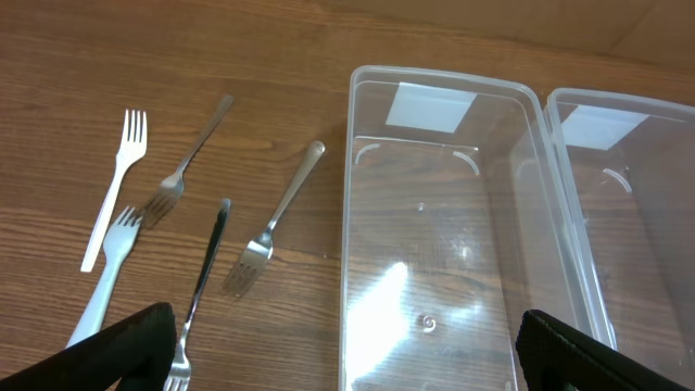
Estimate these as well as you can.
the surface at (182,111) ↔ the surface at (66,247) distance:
180 millimetres
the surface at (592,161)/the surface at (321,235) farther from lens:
the surface at (592,161)
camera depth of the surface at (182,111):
404 millimetres
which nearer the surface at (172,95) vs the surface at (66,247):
the surface at (66,247)
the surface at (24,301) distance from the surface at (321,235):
261 millimetres
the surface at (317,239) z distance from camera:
355 millimetres
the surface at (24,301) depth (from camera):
298 millimetres
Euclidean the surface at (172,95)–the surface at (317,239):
247 millimetres
